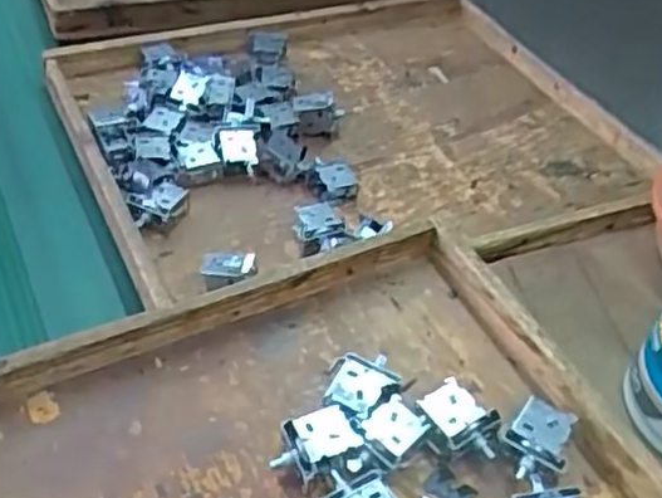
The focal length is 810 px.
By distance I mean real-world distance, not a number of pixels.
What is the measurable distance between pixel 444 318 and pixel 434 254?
0.164 feet

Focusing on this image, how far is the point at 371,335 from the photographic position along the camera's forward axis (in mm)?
543

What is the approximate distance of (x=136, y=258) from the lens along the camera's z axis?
0.585 meters

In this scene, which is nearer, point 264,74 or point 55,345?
point 55,345

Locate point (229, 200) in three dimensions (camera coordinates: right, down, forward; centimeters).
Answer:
(-8.5, -4.0, 67.1)

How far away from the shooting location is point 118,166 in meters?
0.665

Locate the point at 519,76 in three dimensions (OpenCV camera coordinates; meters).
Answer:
(0.191, -0.175, 0.828)

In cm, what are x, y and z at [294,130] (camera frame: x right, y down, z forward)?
(-3.3, -10.7, 72.8)

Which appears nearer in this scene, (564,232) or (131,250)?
(131,250)

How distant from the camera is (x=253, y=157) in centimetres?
68.4

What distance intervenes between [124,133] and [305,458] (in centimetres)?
34.1

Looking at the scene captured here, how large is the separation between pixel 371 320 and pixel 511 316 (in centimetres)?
9.4

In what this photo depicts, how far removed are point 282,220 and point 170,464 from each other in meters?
0.238

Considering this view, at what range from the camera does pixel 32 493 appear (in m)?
0.464

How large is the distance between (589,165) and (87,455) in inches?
19.85

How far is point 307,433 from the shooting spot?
473mm

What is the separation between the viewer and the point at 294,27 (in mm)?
835

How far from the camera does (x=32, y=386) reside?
49.6 cm

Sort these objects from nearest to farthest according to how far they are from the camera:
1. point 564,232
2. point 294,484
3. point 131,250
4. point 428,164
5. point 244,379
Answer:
1. point 294,484
2. point 244,379
3. point 131,250
4. point 564,232
5. point 428,164

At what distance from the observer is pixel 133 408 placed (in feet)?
1.662

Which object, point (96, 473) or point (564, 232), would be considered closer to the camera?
point (96, 473)

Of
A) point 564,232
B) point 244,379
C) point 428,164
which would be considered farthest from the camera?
point 428,164

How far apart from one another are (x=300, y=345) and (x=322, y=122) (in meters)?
0.265
